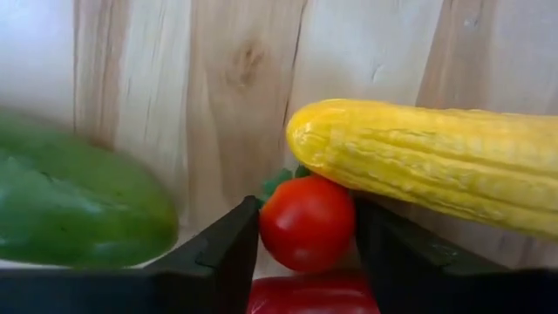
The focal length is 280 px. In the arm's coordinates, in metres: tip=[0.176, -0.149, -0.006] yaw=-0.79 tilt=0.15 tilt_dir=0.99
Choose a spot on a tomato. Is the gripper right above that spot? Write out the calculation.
Tomato: pixel (307, 215)
Spot straight below the gripper: (307, 208)
Gap right in the picture ≈ -0.001 m
Gap up in the picture ≈ 0.008 m (measured parallel to the ground, though from here the point appears below the landing spot)
Picture right, in the arm's axes = (cos(yaw), sin(yaw)) = (cos(-0.79), sin(-0.79)) = (0.704, -0.710)
Picture up, in the arm's axes = (-sin(yaw), cos(yaw)) = (0.710, 0.704)
Move = gap right × picture right + gap up × picture up = -0.001 × (0.704, -0.710) + 0.008 × (0.710, 0.704) = (0.005, 0.006) m
New position = tip + move = (0.176, -0.149) + (0.005, 0.006) = (0.181, -0.143) m
Length of the move = √(0.005² + 0.006²) = 0.008 m
Lined up (within 0.02 m)? 0.008 < 0.02, so yes
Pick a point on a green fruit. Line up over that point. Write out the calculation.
Green fruit: pixel (88, 214)
Spot straight below the gripper: (307, 208)
Gap right in the picture ≈ -0.068 m
Gap up in the picture ≈ 0.007 m (measured parallel to the ground, though from here the point appears below the landing spot)
Picture right, in the arm's axes = (cos(yaw), sin(yaw)) = (cos(-0.79), sin(-0.79)) = (0.704, -0.710)
Picture up, in the arm's axes = (-sin(yaw), cos(yaw)) = (0.710, 0.704)
Move = gap right × picture right + gap up × picture up = -0.068 × (0.704, -0.710) + 0.007 × (0.710, 0.704) = (-0.043, 0.053) m
New position = tip + move = (0.176, -0.149) + (-0.043, 0.053) = (0.133, -0.096) m
Length of the move = √((-0.043)² + 0.053²) = 0.068 m
Lined up to begin with (within 0.02 m)? 0.068 ≥ 0.02, so no
